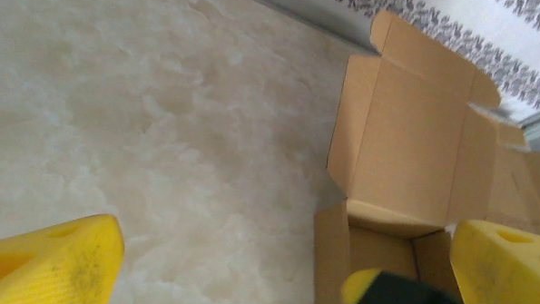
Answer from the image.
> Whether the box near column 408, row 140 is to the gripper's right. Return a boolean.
true
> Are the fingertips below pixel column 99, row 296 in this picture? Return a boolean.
false
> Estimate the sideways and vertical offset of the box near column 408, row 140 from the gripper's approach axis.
right: 12.7 centimeters; down: 12.4 centimeters
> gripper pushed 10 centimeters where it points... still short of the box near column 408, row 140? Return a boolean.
true
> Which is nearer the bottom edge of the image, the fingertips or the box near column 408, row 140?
the fingertips
